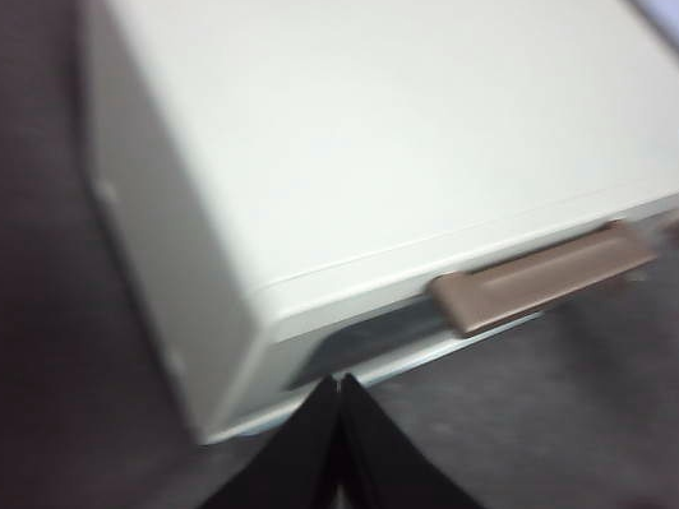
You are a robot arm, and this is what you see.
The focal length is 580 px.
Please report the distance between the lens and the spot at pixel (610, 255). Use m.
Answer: The spot at pixel (610, 255) is at a depth of 0.287 metres.
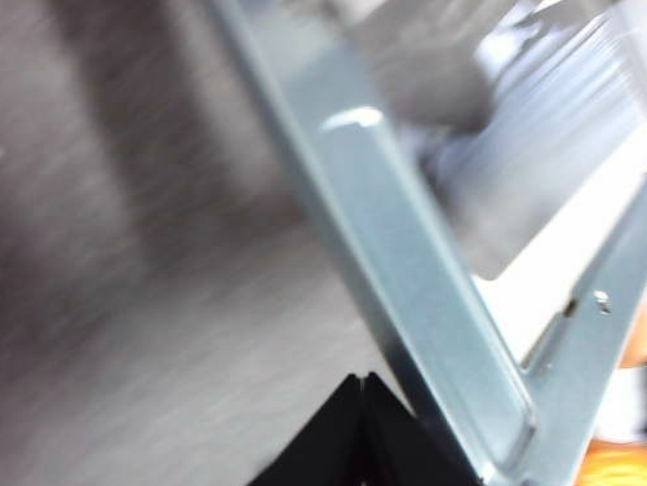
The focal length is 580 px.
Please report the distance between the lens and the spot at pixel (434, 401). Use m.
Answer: The spot at pixel (434, 401) is at a depth of 0.132 metres.
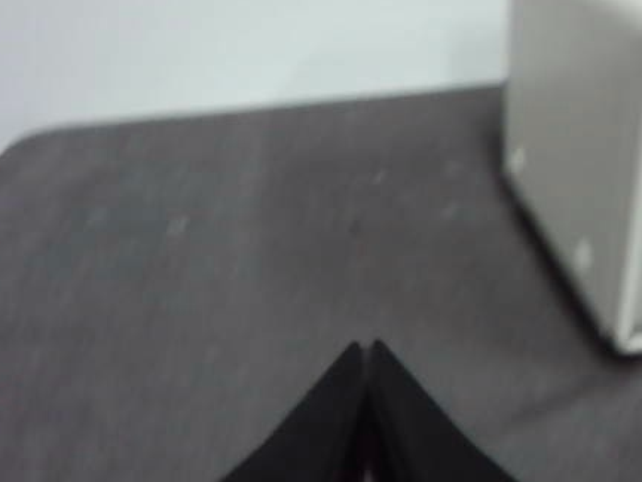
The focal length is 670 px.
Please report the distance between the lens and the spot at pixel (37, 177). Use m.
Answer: The spot at pixel (37, 177) is at a depth of 0.671 metres.
